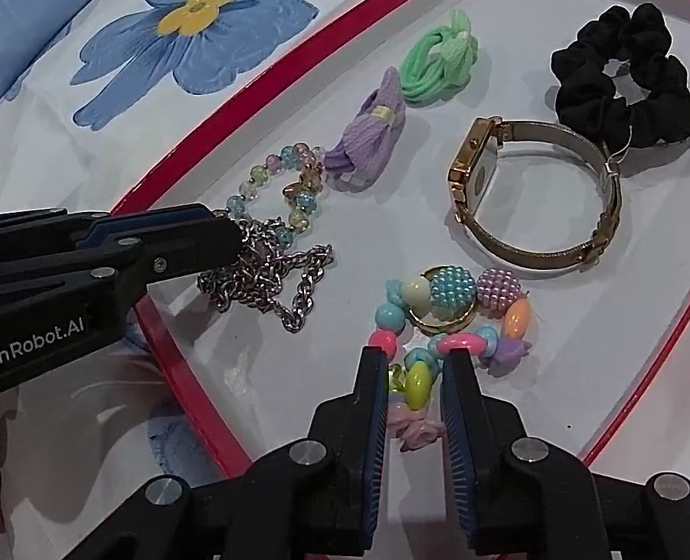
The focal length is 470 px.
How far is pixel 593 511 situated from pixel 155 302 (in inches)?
7.39

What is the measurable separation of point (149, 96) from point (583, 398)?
1.003 ft

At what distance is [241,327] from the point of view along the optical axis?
0.178 metres

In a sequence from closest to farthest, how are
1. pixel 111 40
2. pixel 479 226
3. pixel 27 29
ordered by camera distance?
pixel 479 226 → pixel 111 40 → pixel 27 29

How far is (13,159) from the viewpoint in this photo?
1.059ft

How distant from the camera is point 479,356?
13.0 cm

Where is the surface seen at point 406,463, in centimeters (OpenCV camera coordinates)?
(1.6, 5.4, 12.9)

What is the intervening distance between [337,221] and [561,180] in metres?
0.088

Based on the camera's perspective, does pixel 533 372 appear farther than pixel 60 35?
No

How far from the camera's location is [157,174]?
214mm

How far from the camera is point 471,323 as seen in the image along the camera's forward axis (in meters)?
0.140

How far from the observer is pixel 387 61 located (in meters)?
0.226

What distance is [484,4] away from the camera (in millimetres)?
227

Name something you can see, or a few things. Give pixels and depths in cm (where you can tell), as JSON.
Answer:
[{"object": "gold wristwatch", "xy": [520, 190], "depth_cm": 16.1}, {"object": "black scrunchie", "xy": [627, 90], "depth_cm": 15.1}, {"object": "colourful bead bracelet", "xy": [451, 312]}]

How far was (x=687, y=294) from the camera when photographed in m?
0.116

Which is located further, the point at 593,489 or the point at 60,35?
the point at 60,35

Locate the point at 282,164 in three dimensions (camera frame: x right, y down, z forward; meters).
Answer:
(-0.030, -0.052, 0.212)

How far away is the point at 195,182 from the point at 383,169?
9.8 centimetres
